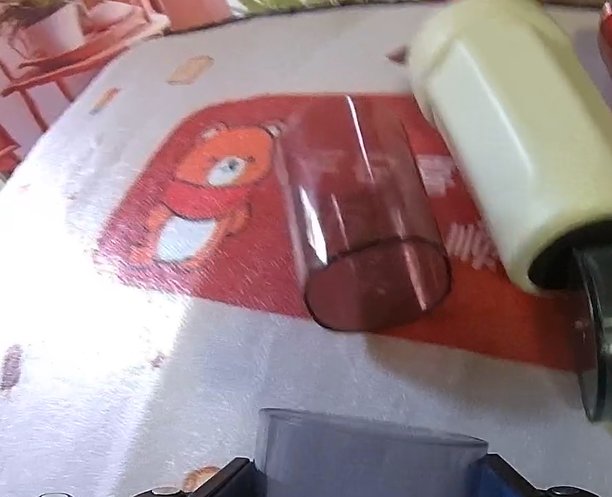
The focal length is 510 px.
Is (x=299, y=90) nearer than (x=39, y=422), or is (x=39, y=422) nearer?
(x=39, y=422)

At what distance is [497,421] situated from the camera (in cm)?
20.1

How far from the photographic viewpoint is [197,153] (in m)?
0.396

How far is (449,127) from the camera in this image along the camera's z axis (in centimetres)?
23.3

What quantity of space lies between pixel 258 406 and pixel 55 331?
0.643ft

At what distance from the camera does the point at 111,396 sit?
0.295 meters

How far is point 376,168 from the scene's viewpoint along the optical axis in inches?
9.07

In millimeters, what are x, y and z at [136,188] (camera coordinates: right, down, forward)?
(-139, -53, 404)

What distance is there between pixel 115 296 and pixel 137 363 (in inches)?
2.44

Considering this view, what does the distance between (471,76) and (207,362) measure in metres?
0.203

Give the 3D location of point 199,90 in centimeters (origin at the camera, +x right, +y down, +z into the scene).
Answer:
(-10.1, -14.8, 45.4)

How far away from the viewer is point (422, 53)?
0.813 ft

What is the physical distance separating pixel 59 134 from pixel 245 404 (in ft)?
1.455

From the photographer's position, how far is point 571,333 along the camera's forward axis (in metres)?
0.206

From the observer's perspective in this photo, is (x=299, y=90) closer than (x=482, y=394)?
No

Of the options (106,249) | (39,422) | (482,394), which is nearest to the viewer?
(482,394)

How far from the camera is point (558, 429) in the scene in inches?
7.42

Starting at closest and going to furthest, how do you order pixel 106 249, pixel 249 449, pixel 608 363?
pixel 608 363, pixel 249 449, pixel 106 249

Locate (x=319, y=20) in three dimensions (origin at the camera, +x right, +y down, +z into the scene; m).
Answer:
(0.007, -0.221, 0.458)

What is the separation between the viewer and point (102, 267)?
1.199 ft

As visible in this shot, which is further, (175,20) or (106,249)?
(175,20)

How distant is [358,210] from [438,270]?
1.67 inches

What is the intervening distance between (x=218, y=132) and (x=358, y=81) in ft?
0.378
